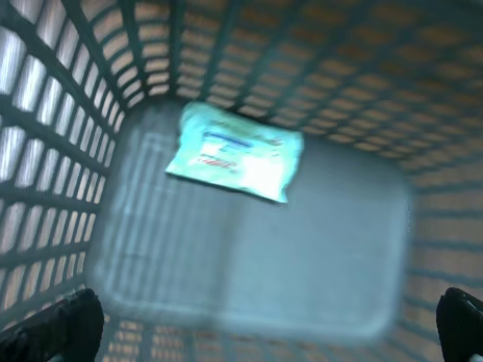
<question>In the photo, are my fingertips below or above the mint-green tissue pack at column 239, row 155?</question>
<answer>below</answer>
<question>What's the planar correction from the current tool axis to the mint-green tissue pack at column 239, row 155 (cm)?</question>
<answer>left by 3.3 and down by 5.2</answer>
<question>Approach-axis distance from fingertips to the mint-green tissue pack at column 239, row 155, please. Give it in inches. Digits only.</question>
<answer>10.3</answer>
